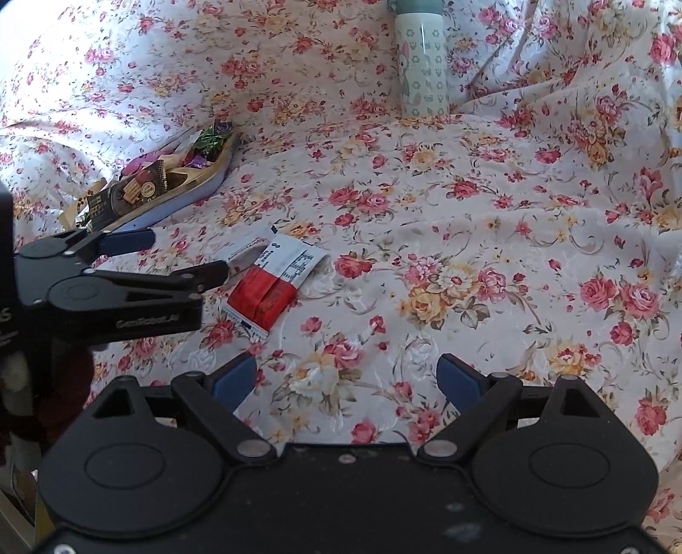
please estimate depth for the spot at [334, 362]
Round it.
The camera is 0.17 meters from the spot at [334, 362].
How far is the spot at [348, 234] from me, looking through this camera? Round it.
Close to 0.25 meters.
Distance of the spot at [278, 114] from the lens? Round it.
I'd say 0.44 meters.
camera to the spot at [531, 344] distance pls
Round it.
Around 0.16 meters.
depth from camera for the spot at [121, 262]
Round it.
The spot at [121, 262] sits about 0.31 meters away.
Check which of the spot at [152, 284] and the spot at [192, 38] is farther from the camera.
The farther one is the spot at [192, 38].
